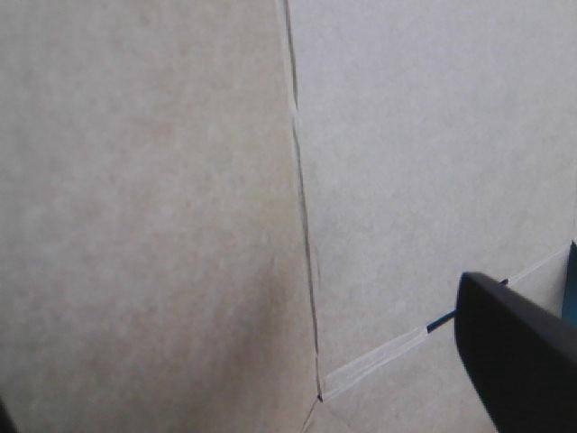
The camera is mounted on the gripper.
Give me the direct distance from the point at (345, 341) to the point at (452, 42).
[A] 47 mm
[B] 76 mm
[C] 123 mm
C

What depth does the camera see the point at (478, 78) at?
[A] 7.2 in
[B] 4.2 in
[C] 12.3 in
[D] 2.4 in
A

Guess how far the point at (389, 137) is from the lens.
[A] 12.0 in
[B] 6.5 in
B

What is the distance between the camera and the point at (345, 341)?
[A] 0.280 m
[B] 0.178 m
B

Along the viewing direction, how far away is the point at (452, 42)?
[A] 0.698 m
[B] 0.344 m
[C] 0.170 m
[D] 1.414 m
C

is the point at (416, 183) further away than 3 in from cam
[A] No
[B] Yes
B

